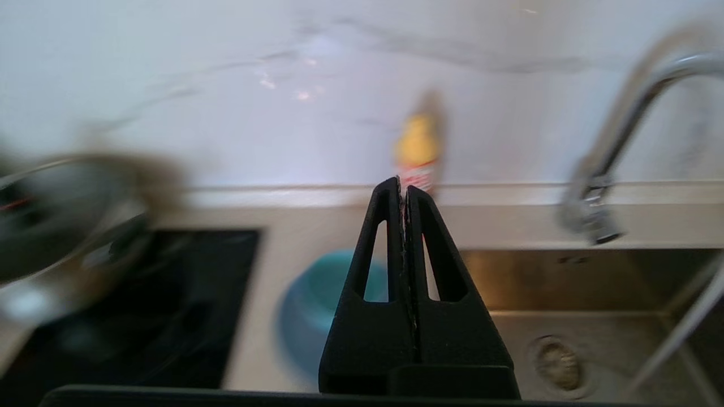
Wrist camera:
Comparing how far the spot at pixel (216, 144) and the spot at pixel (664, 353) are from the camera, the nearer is the spot at pixel (216, 144).
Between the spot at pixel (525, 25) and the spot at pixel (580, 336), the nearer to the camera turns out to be the spot at pixel (525, 25).
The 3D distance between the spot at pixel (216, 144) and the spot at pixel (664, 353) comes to 90 cm.
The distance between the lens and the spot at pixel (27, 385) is 48 cm.
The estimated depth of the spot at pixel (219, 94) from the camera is 52 cm.
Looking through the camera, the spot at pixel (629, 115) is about 47 cm away.
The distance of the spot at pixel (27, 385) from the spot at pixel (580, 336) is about 91 cm.
